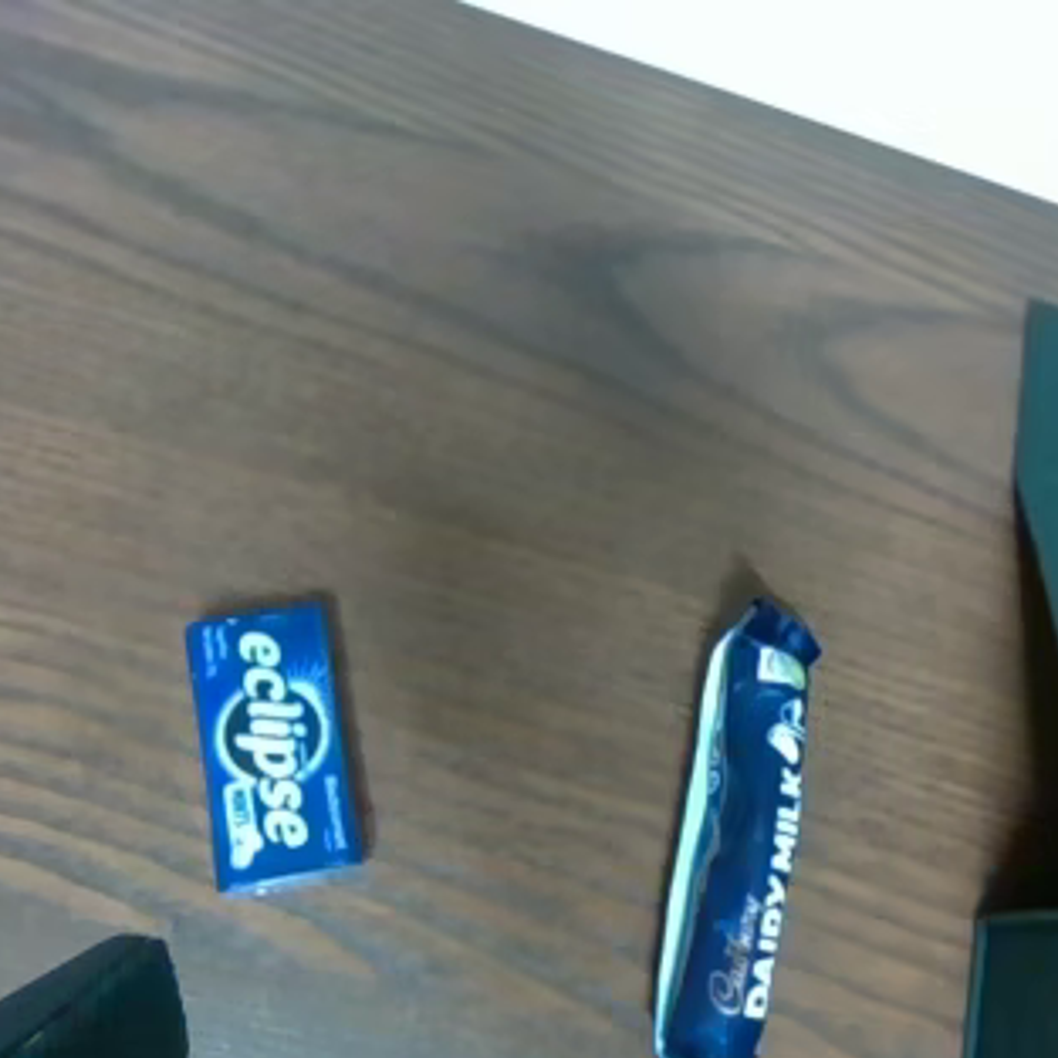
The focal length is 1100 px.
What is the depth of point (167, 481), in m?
0.344
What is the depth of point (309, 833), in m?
0.302
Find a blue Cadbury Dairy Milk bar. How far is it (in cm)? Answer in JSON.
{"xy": [714, 961], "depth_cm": 31.4}
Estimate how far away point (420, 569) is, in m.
0.354
